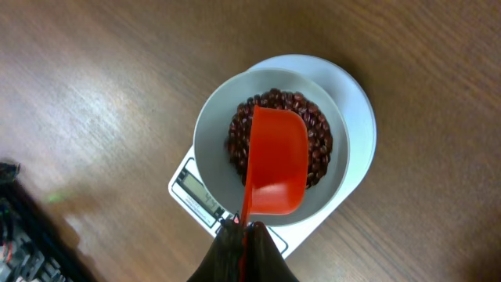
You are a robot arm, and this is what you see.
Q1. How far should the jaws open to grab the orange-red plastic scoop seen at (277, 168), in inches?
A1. ~1.3 inches

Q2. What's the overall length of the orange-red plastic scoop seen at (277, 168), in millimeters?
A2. ~57 millimeters

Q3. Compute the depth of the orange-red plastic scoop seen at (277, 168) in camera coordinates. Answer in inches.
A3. ~5.2 inches

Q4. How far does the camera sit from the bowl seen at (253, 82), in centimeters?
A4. ~20.5 centimeters

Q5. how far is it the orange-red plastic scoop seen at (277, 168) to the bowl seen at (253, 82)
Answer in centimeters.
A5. ~9.6 centimeters

